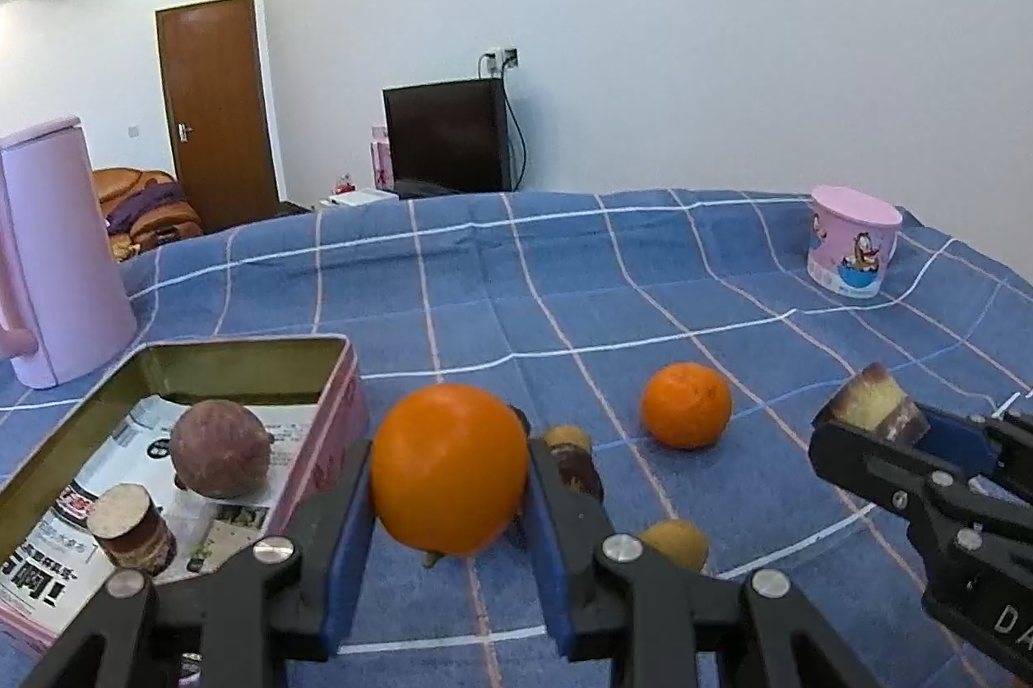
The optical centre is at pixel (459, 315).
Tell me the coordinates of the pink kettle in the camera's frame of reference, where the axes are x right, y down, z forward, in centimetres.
(-32.7, -2.1, 31.1)
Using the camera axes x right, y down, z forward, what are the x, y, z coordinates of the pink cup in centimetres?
(36.7, -7.7, 34.1)
